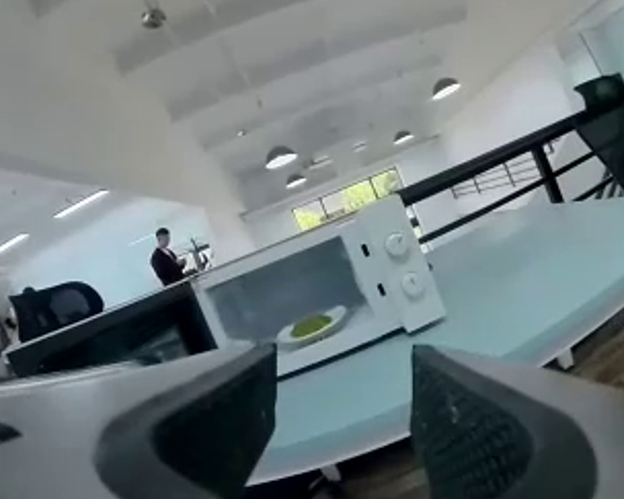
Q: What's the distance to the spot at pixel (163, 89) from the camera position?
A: approx. 12.0 ft
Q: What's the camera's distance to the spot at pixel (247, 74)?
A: approx. 13.2 ft
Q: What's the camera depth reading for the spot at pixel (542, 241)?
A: approx. 2.2 ft
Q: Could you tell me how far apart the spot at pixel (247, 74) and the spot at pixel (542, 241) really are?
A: approx. 14.7 ft
